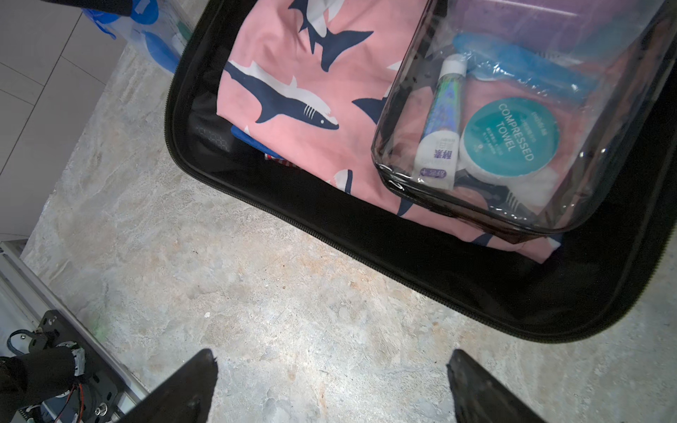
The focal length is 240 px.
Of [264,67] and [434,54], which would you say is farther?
[264,67]

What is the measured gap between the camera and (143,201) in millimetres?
391

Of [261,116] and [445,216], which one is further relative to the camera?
[261,116]

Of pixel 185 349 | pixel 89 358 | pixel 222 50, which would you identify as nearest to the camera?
pixel 222 50

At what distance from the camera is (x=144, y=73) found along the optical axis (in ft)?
1.434

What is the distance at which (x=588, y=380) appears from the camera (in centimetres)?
21.3

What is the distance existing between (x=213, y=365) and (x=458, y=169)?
0.202 m

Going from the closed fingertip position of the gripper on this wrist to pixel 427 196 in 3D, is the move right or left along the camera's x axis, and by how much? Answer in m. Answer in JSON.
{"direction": "right", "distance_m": 0.076}

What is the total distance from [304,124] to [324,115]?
2.0 cm

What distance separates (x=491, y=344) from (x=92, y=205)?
629mm

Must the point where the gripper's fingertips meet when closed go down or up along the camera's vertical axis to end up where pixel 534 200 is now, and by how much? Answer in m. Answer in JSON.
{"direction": "up", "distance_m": 0.068}

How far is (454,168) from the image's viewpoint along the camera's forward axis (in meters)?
0.193

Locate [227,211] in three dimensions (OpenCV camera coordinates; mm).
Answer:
(-142, -22, 343)

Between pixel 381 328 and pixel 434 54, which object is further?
pixel 381 328

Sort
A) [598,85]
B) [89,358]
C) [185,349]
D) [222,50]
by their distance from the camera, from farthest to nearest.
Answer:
[89,358] > [185,349] > [222,50] > [598,85]

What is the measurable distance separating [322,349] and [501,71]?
300 mm

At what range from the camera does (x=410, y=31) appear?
0.708 feet

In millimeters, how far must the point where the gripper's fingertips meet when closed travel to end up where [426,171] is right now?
166

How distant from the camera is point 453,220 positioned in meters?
0.192

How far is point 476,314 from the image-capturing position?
0.496 ft

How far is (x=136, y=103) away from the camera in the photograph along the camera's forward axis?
0.430m

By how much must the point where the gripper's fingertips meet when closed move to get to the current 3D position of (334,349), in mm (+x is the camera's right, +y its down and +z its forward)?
(11, 82, 182)

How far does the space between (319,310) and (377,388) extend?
99mm

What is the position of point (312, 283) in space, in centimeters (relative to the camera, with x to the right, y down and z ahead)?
(-1.7, 6.6, 29.4)

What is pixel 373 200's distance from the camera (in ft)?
0.728

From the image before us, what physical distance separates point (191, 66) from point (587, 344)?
44.2cm

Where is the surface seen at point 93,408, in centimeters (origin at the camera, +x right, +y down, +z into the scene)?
(-33.6, 24.2, 34.0)
